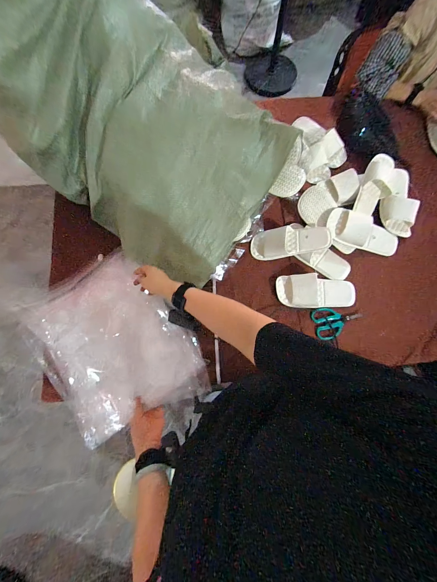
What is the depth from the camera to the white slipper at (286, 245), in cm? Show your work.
Edges: (250, 248), (330, 233)
True size across the line of sight ~ 24.5 cm
Size in the image = sqrt((330 - 250)**2 + (248 - 233)**2) = 81 px
Focal length ~ 240 px
Distance = focal length * true size / size in the image = 240 * 24.5 / 81 = 72.6 cm
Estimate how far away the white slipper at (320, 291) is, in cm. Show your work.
Edges: (275, 291), (355, 291)
True size across the line of sight ~ 23.3 cm
Size in the image = 355 - 275 = 80 px
Distance = focal length * true size / size in the image = 240 * 23.3 / 80 = 69.9 cm
